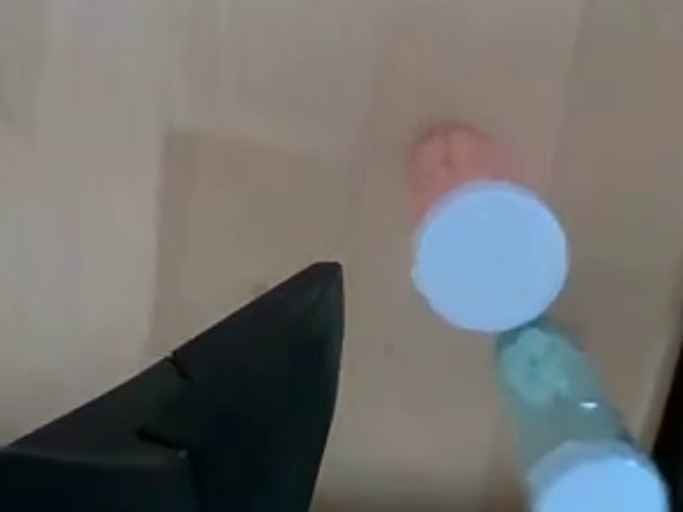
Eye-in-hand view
How about the white cap near (489, 276), does it exceed 1.2 centimeters across? Return JSON.
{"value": true}
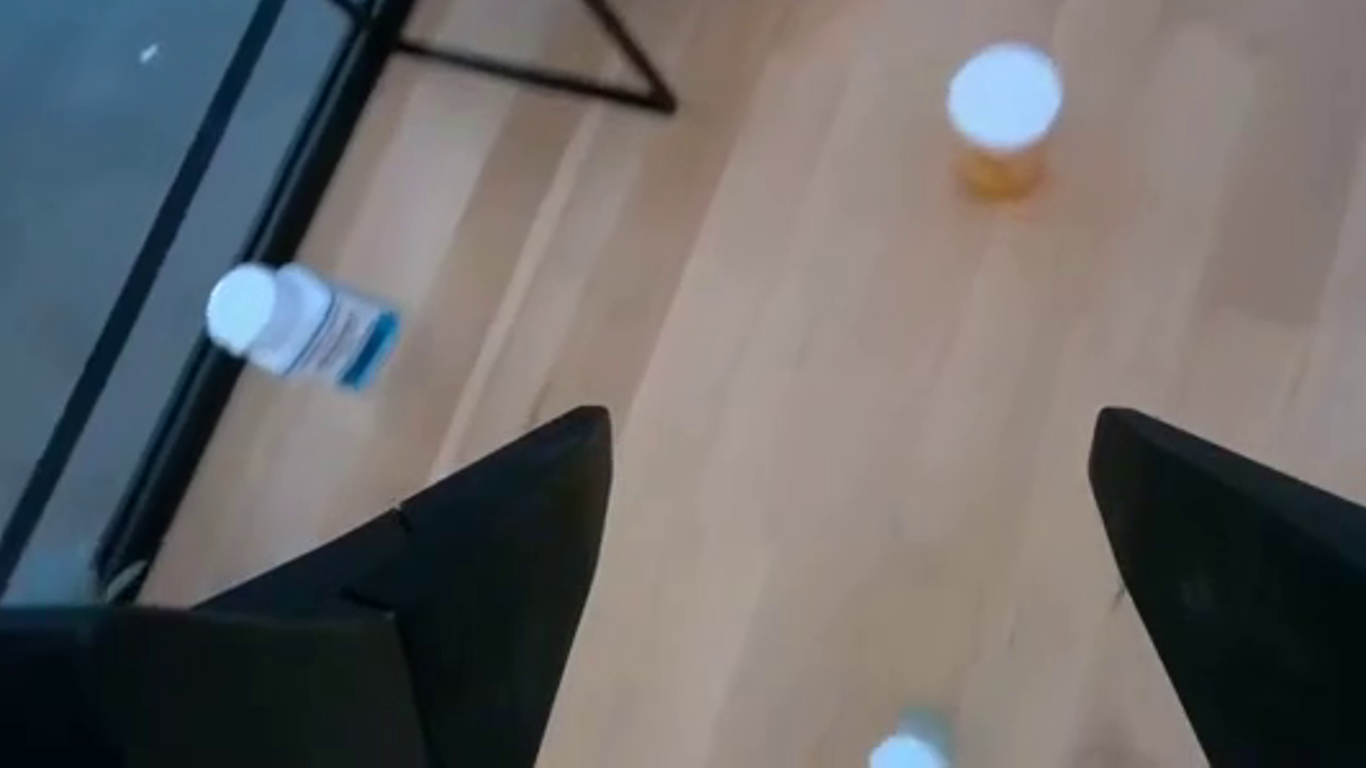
How about the white bottle near (293, 322), does it exceed 10 centimeters across? Return JSON.
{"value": false}
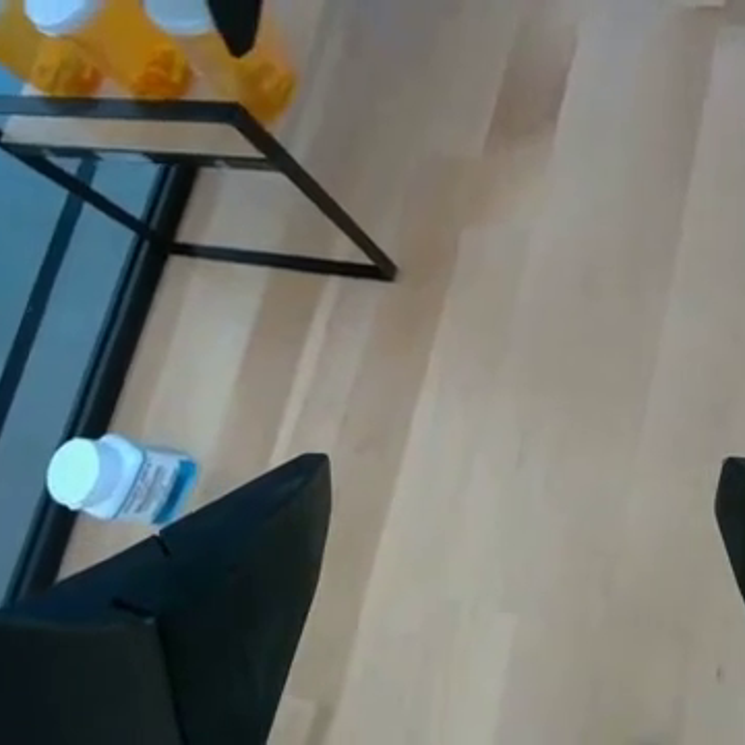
How about the small bottle near (123, 483), does it exceed 2.2 centimeters across? Return JSON.
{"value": true}
